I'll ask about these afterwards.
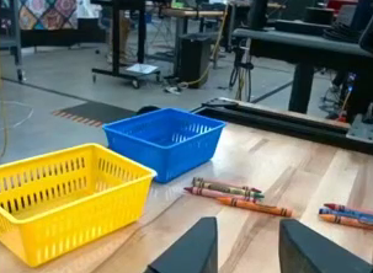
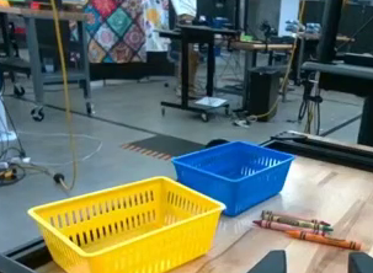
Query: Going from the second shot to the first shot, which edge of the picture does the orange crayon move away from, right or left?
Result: right
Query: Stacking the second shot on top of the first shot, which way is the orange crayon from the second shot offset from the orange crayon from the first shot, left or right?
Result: right
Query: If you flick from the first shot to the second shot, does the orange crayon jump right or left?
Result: right
